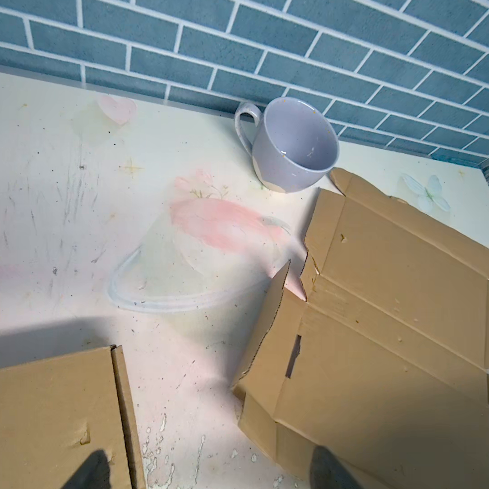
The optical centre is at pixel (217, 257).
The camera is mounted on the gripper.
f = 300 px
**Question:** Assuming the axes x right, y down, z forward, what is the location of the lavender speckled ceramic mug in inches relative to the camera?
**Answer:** (5.6, -8.0, 18.6)

